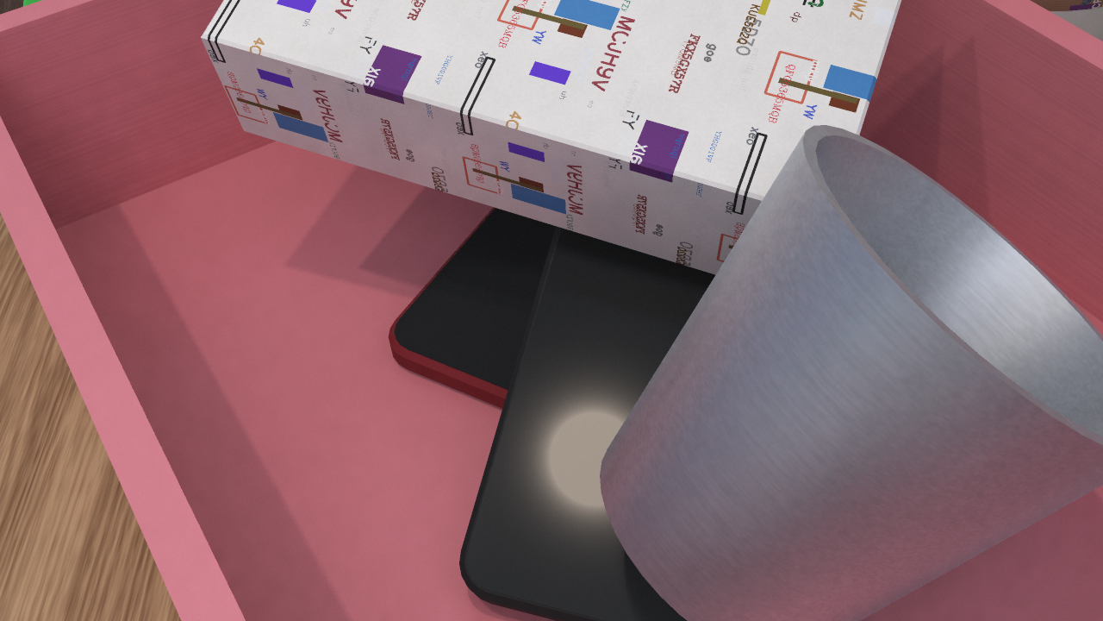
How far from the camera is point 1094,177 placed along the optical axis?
320mm

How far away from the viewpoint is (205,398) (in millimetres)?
341

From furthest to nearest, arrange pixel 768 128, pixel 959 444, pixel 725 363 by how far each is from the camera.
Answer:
pixel 768 128
pixel 725 363
pixel 959 444

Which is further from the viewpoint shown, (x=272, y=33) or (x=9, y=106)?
(x=9, y=106)

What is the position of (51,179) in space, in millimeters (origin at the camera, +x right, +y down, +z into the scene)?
(-160, -42, 385)

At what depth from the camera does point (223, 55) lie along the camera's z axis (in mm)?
293

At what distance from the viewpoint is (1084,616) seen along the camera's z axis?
0.278 m

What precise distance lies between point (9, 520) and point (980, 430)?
0.252 metres

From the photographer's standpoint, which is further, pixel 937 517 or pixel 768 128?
pixel 768 128

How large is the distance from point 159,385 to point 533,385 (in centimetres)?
11.8

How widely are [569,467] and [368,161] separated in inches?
3.76

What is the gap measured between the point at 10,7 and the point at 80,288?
232.7cm

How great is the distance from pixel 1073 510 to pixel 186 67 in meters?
0.291

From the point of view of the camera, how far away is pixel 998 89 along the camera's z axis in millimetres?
337

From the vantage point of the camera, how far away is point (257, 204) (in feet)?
1.309

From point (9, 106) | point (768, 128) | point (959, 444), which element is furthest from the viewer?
point (9, 106)

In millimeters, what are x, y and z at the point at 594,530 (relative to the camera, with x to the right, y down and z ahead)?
(10, 52, 283)

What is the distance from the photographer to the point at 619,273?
1.012 ft

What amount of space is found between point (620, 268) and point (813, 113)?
65 mm

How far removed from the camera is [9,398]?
35.0 centimetres

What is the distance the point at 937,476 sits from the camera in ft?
0.646

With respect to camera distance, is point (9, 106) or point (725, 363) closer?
point (725, 363)

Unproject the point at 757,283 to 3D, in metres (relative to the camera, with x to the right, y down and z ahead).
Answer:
(0.036, -0.005, 0.212)
